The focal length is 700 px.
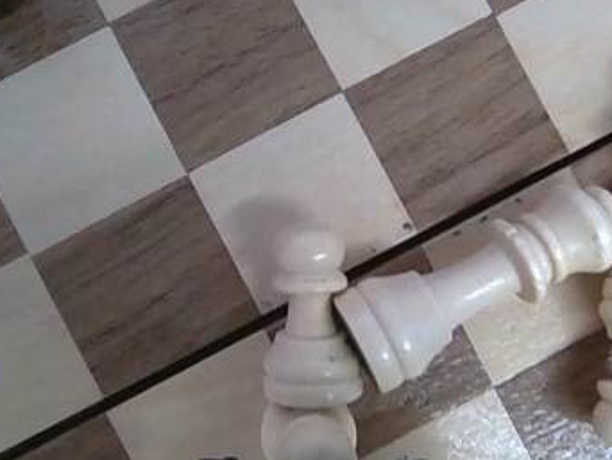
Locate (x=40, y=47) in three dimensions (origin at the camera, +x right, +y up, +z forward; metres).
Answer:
(-0.046, 0.032, 0.123)

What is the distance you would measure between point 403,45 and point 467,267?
0.042 m

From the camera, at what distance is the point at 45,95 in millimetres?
122

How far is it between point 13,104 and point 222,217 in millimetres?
41

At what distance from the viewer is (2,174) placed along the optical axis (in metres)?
0.121

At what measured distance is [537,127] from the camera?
0.407 ft

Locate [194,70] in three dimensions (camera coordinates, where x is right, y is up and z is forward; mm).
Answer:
(-20, 28, 123)

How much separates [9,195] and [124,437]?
46mm

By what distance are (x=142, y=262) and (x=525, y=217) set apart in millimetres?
64

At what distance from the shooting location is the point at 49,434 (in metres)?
0.120

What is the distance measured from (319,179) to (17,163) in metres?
0.052

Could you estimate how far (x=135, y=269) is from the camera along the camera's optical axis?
12.1cm

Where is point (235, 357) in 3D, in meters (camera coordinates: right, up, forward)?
(-0.012, -0.022, 0.120)

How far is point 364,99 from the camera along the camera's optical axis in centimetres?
12.4

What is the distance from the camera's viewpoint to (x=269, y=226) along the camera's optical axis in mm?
122

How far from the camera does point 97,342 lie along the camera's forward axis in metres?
0.120

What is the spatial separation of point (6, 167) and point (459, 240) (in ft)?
0.261

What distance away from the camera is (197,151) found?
0.122 m
